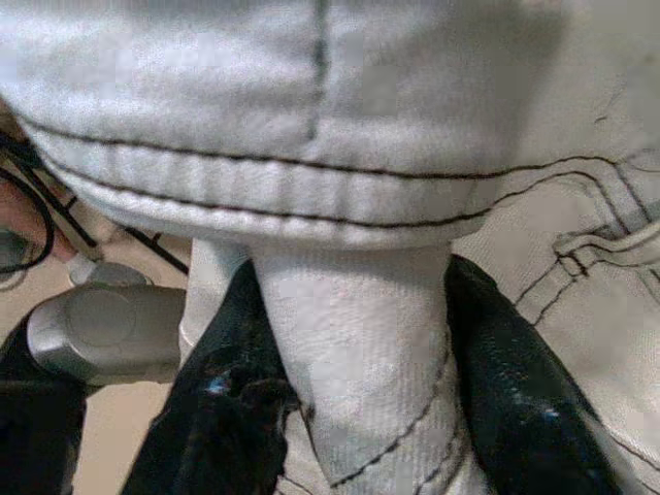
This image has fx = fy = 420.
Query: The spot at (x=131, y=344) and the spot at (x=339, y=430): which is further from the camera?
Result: spot at (x=131, y=344)
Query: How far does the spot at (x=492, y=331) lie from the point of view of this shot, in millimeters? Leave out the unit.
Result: 65
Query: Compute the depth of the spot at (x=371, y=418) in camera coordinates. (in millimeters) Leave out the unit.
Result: 59
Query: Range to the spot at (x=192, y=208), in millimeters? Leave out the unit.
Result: 61
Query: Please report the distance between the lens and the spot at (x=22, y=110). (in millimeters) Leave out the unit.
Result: 62
